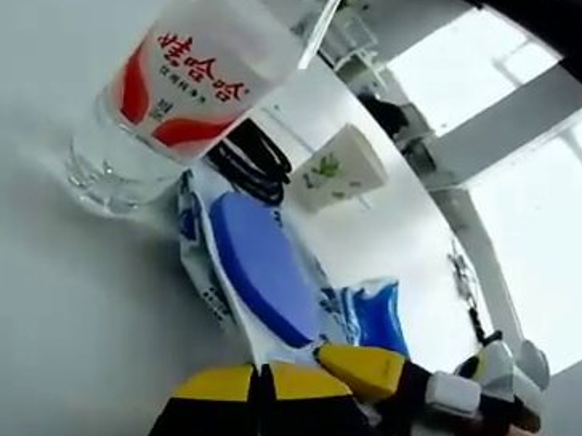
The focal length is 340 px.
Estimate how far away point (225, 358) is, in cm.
18.1
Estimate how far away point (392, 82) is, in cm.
364.4
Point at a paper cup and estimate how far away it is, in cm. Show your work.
Pixel: (343, 169)
Edges: (316, 153), (354, 196)
Span in pixels = sqrt((354 - 316)**2 + (196 - 153)**2) = 57 px
Real span ~ 5.7 cm
Depth = focal length * real span / span in pixels = 340 * 5.7 / 57 = 34.0 cm
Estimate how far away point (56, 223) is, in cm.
14.4
